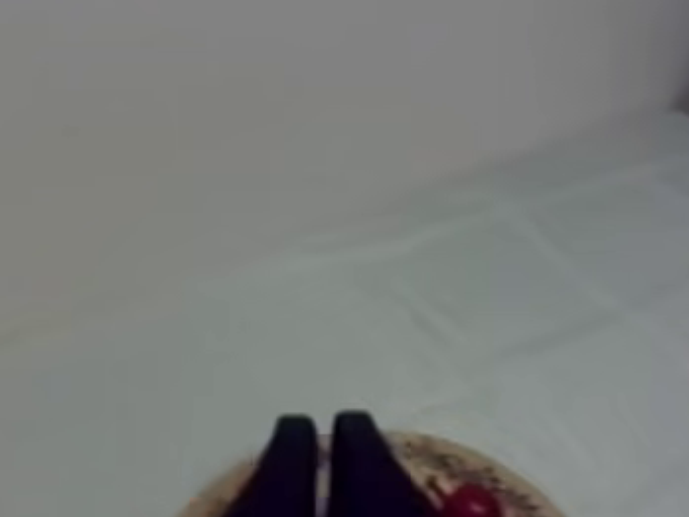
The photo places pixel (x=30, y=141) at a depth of 0.554 m.
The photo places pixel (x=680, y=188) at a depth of 1.006 m.
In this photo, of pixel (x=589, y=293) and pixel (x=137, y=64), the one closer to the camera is pixel (x=137, y=64).
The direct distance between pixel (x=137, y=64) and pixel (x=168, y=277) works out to 0.222 m.
